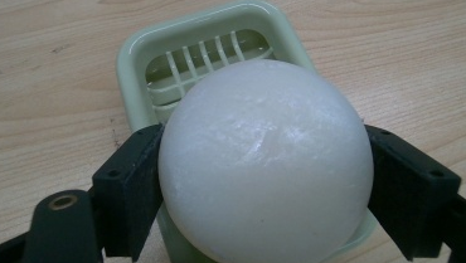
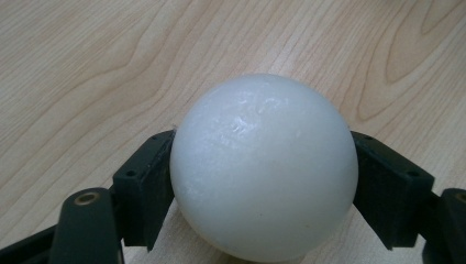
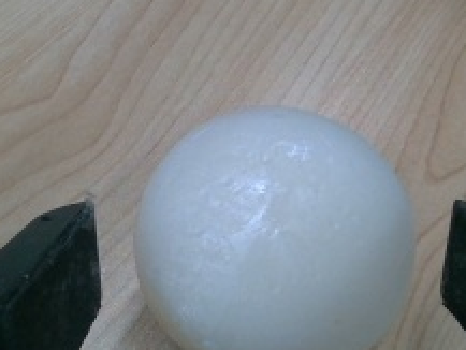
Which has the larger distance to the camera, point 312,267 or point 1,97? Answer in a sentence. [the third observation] Of the pair point 312,267 and point 1,97, the one farther out is point 1,97.
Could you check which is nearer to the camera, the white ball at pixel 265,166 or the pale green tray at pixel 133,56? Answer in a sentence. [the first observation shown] Out of the white ball at pixel 265,166 and the pale green tray at pixel 133,56, closest to the camera is the white ball.
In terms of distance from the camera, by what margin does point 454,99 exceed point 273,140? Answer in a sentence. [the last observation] Taking point 273,140 as the reference, point 454,99 is farther away by 4.8 cm.
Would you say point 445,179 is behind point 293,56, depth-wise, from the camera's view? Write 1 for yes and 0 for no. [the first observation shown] 0
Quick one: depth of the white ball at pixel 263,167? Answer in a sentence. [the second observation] Measured from the camera, the white ball at pixel 263,167 is 6.6 cm away.
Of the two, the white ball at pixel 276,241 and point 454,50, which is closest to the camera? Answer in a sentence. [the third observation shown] Of the white ball at pixel 276,241 and point 454,50, nearest the camera position is the white ball at pixel 276,241.
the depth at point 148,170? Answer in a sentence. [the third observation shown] The camera is separated from point 148,170 by 14.4 cm.
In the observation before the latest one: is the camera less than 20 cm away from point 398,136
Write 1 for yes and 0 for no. 1
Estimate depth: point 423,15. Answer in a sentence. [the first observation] Seen from the camera, point 423,15 lies at a depth of 17.2 cm.
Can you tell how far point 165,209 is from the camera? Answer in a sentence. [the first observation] Measured from the camera, point 165,209 is 8.9 cm away.
